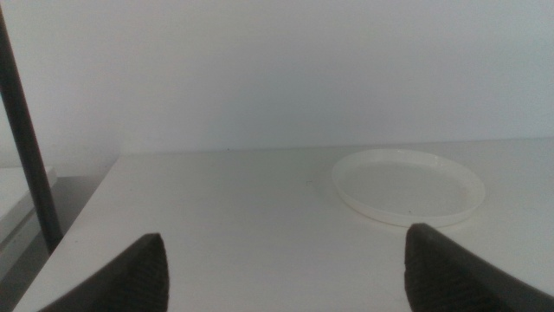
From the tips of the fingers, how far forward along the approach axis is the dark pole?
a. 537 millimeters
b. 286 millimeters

b.

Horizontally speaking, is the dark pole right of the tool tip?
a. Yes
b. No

b.

